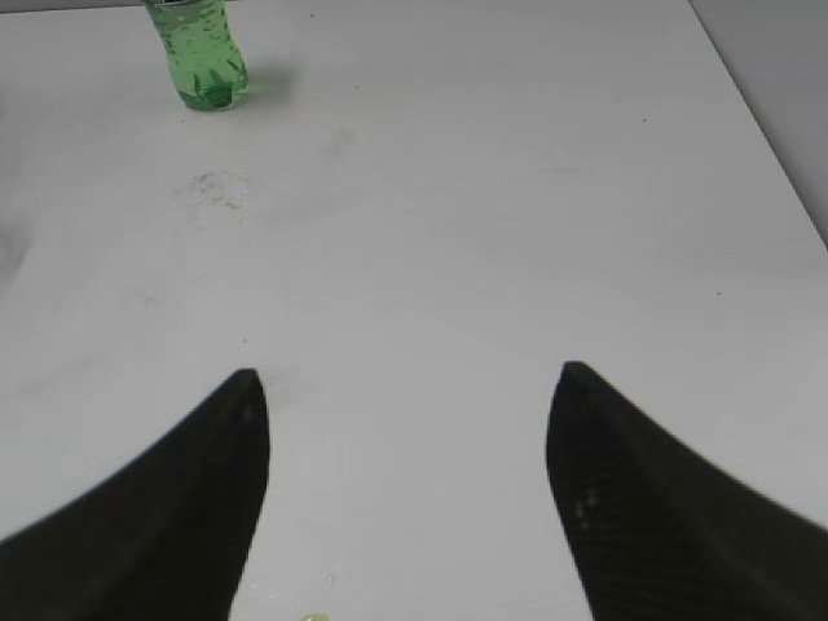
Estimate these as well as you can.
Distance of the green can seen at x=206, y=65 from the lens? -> Relative to the camera, the green can seen at x=206, y=65 sits at a depth of 503 mm.
